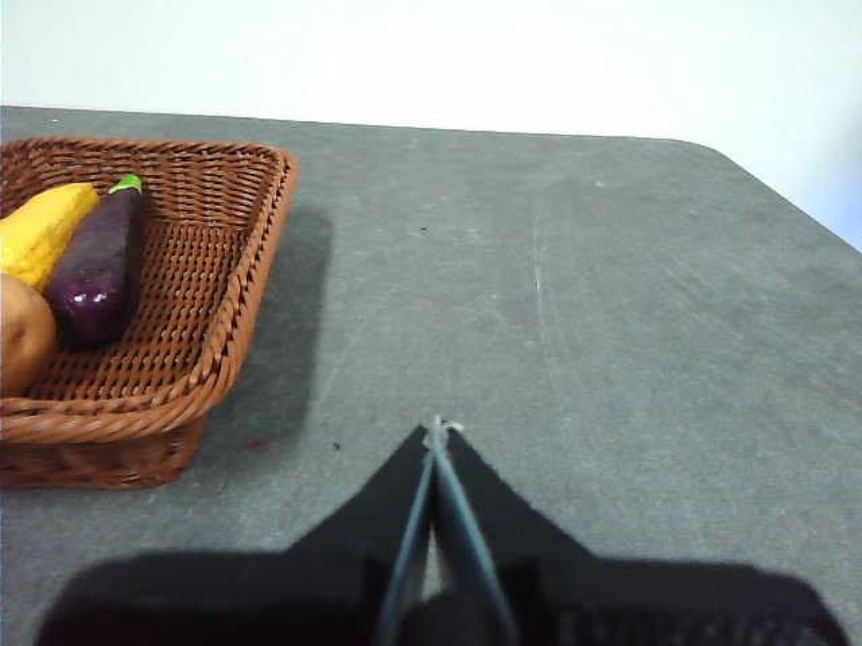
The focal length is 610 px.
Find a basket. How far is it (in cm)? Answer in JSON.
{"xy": [112, 417], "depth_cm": 20.3}
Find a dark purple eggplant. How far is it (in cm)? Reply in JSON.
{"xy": [94, 285], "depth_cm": 29.4}
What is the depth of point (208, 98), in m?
0.68
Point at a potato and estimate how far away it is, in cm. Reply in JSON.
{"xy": [28, 329], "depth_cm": 25.8}
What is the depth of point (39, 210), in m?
0.36
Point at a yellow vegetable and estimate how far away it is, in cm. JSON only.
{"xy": [37, 232], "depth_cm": 33.5}
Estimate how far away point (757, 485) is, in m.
0.29
